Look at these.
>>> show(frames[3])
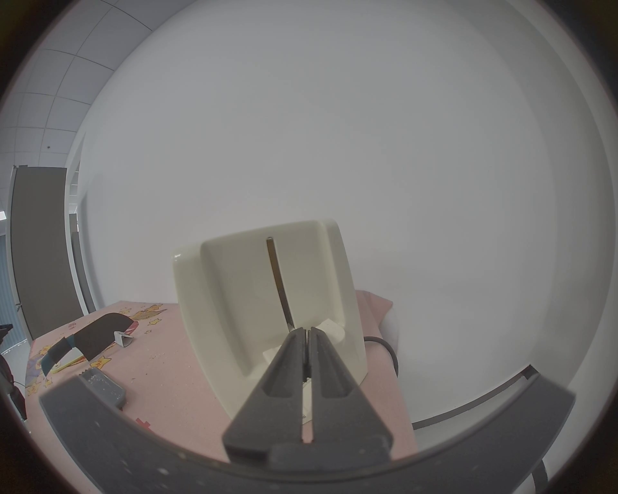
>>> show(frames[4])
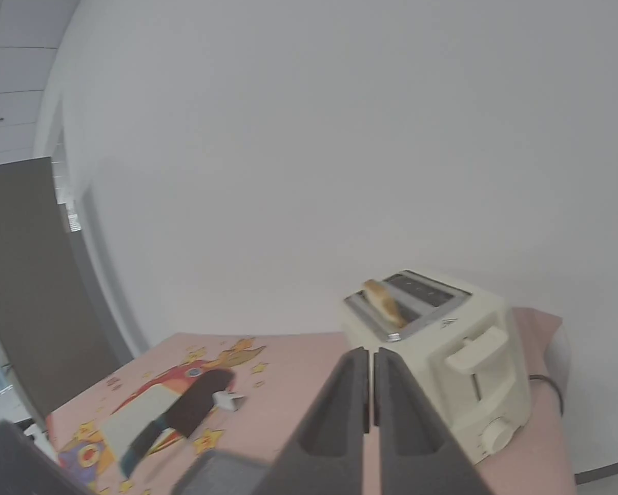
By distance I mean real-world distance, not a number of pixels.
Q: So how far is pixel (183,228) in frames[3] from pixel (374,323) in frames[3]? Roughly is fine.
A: 53 cm
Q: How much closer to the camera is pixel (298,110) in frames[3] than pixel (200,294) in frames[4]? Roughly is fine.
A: 54 cm
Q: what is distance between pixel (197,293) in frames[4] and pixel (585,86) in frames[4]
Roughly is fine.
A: 108 cm
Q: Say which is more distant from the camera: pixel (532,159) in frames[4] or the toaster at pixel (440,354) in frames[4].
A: pixel (532,159) in frames[4]
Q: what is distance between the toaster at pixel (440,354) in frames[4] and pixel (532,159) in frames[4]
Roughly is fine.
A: 34 cm
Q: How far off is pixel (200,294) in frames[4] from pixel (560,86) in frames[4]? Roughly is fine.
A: 103 cm
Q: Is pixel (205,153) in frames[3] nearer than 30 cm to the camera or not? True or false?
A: false
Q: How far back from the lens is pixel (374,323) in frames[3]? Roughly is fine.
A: 23 cm
